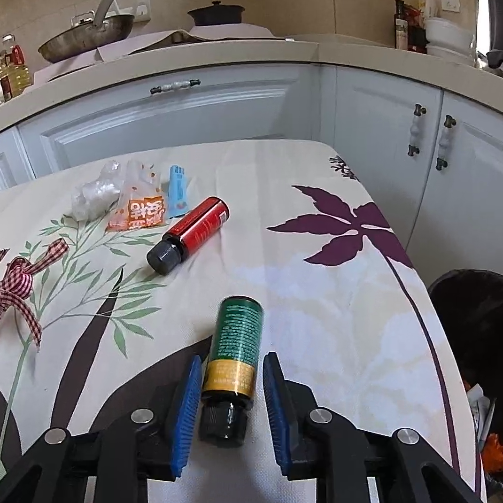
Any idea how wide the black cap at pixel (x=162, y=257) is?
0.8 inches
